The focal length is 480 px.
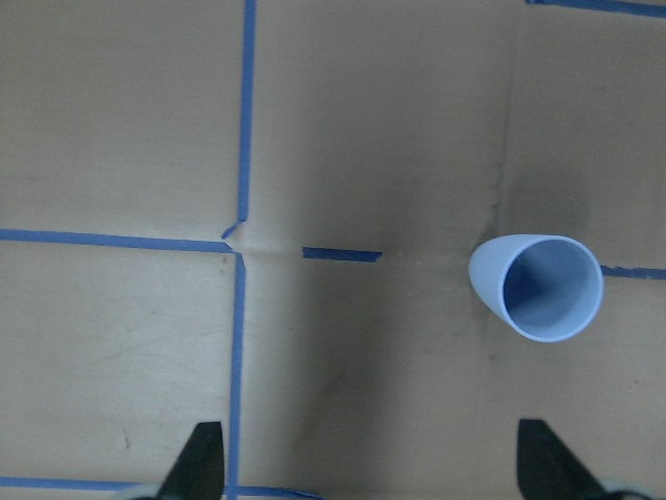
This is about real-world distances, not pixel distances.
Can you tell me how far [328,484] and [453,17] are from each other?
454 millimetres

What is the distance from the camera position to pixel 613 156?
44.7 cm

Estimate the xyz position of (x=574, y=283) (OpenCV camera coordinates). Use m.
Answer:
(0.189, 0.027, 0.383)

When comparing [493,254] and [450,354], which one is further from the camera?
[450,354]

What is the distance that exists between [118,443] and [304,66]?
393 millimetres

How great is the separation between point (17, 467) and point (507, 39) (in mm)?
608

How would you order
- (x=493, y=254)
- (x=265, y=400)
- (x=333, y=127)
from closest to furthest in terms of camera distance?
1. (x=493, y=254)
2. (x=333, y=127)
3. (x=265, y=400)

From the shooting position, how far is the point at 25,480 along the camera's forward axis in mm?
461

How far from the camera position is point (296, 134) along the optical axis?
432mm

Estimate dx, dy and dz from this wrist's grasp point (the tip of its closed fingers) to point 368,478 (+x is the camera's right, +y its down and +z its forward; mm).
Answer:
(19, 168, 316)

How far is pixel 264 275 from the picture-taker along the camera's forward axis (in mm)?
447

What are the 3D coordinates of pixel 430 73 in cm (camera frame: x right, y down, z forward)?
(8.3, -15.7, 43.0)

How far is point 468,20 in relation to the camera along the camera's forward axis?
426mm

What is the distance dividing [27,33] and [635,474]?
710 millimetres

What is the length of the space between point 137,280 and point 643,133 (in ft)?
1.598

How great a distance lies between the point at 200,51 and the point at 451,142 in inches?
9.29

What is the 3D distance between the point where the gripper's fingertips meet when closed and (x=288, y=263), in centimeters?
29.5

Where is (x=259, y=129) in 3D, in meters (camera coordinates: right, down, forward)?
(-0.070, -0.107, 0.430)

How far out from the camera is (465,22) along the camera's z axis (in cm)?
42.6

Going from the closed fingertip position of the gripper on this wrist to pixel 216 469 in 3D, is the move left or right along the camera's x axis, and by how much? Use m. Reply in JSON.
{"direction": "left", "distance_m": 0.046}

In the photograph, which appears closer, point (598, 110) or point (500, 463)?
point (598, 110)

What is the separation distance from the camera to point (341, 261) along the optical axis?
0.448 meters

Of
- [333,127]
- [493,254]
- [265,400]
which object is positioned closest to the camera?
[493,254]

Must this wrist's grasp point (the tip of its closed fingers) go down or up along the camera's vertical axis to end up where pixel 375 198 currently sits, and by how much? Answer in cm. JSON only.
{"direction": "up", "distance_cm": 10.5}

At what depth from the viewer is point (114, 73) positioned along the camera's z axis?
41.8cm

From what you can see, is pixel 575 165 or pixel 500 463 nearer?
pixel 575 165

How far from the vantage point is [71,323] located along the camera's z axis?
44.4cm
